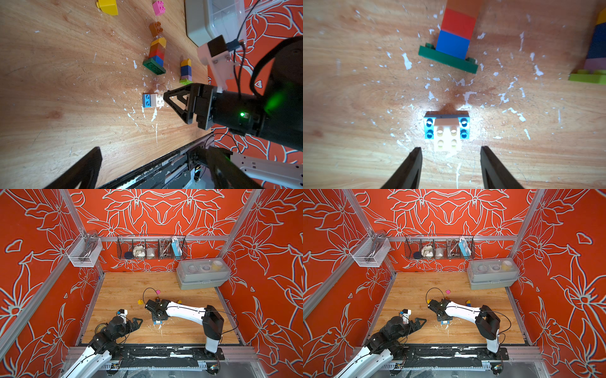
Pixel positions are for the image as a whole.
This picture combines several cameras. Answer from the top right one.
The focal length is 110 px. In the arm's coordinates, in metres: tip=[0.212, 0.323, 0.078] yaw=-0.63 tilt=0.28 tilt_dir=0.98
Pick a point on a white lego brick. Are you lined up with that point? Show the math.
White lego brick: pixel (447, 137)
Going straight down, the gripper lands at: (452, 132)
Gap right in the picture ≈ -0.005 m
Gap up in the picture ≈ -0.006 m
Picture right, in the arm's axes = (cos(yaw), sin(yaw)) = (cos(-0.63), sin(-0.63)) = (0.808, -0.589)
Picture up, in the arm's axes = (-sin(yaw), cos(yaw)) = (0.589, 0.808)
Move = gap right · picture right + gap up · picture up = -0.005 · (0.808, -0.589) + (-0.006) · (0.589, 0.808) = (-0.008, -0.002) m
Goal = tip + move = (0.212, 0.323) + (-0.008, -0.002) = (0.204, 0.321) m
Length of the move = √((-0.008)² + (-0.002)²) = 0.008 m
Lined up (within 0.02 m)? 0.008 < 0.02, so yes
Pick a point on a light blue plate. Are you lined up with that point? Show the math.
Light blue plate: pixel (429, 129)
Going straight down, the gripper lands at: (452, 132)
Gap right in the picture ≈ -0.032 m
Gap up in the picture ≈ -0.007 m, after correcting for the viewing angle (in raw pixels, the point is above the landing spot)
Picture right, in the arm's axes = (cos(yaw), sin(yaw)) = (cos(-0.63), sin(-0.63)) = (0.808, -0.589)
Picture up, in the arm's axes = (-sin(yaw), cos(yaw)) = (0.589, 0.808)
Move = gap right · picture right + gap up · picture up = -0.032 · (0.808, -0.589) + (-0.007) · (0.589, 0.808) = (-0.030, 0.013) m
Goal = tip + move = (0.212, 0.323) + (-0.030, 0.013) = (0.182, 0.336) m
Length of the move = √((-0.030)² + 0.013²) = 0.033 m
Lined up (within 0.02 m)? 0.033 ≥ 0.02, so no
